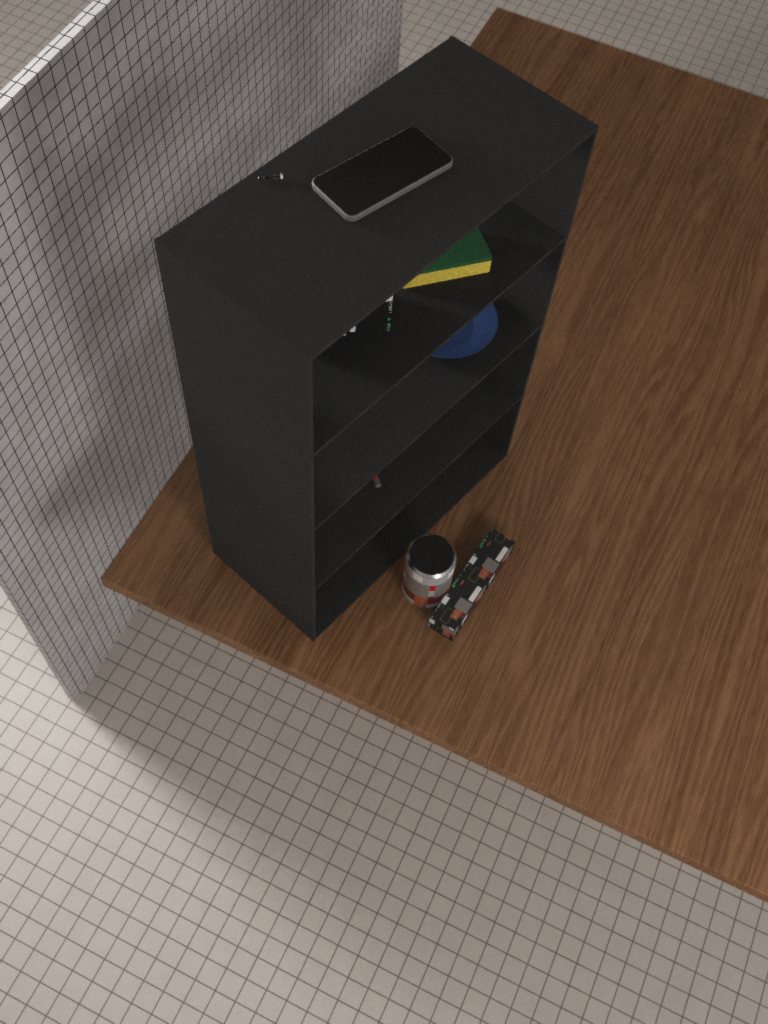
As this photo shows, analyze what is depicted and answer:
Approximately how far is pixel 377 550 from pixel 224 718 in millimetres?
884

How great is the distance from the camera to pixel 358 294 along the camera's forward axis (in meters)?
1.04

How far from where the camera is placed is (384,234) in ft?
3.57

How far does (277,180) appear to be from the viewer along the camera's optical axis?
1.12m

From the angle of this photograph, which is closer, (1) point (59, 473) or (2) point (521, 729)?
(2) point (521, 729)

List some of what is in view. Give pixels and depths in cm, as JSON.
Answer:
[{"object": "box", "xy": [471, 584], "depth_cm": 160.9}]

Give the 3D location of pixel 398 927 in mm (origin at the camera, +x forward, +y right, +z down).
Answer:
(2171, 30, 855)

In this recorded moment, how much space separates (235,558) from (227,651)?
90.8 centimetres

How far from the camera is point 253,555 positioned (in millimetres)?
1520

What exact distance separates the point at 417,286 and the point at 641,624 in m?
0.67

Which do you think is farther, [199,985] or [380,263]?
[199,985]

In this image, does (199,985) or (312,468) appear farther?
(199,985)

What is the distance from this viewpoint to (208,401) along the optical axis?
1.25 metres

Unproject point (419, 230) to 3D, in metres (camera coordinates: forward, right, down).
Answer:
(1.093, 0.037, -0.292)

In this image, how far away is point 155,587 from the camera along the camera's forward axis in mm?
1622

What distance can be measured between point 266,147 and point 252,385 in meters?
1.15

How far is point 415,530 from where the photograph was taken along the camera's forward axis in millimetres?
1690

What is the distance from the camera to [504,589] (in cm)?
165.1
